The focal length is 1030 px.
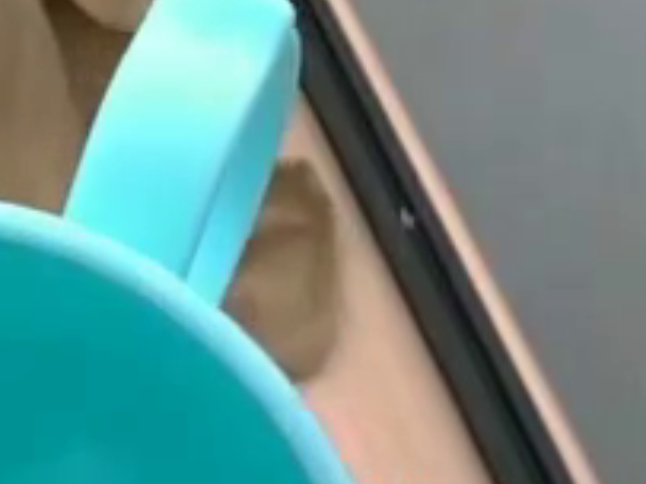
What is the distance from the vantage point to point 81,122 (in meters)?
0.331

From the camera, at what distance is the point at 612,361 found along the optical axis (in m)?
1.256

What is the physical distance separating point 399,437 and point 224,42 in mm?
240

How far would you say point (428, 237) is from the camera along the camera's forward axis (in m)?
0.361

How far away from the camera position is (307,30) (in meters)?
0.396

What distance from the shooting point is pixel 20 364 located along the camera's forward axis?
12.0 centimetres

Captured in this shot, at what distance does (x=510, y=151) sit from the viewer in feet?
4.500

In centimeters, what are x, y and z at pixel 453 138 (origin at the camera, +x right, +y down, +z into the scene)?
(16.5, -12.9, 137.8)

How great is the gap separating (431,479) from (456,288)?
6.4 cm

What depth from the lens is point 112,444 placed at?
5.15 inches

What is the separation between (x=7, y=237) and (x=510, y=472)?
26.4 cm

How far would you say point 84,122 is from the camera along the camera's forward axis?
331mm

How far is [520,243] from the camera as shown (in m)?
1.317

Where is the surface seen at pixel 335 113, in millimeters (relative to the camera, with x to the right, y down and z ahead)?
(3, -45, 379)

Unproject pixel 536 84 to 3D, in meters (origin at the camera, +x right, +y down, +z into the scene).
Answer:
(0.276, -0.202, 1.416)
